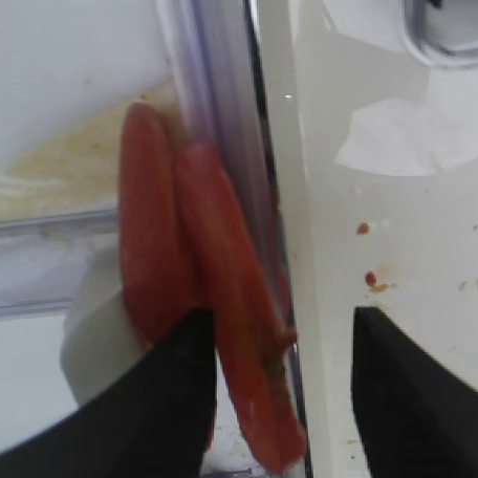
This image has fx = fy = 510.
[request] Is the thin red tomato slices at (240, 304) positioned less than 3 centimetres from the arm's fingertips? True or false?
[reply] True.
